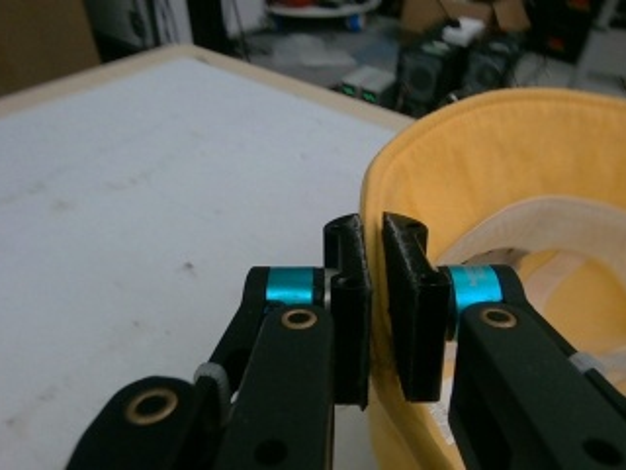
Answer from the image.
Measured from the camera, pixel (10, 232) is 12 inches away.
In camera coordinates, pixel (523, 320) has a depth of 3 inches.
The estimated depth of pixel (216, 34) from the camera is 51 inches.
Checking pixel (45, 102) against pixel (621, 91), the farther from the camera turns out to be pixel (621, 91).
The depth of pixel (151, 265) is 11 inches.
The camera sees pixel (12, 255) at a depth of 11 inches.
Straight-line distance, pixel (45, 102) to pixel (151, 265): 12 inches.
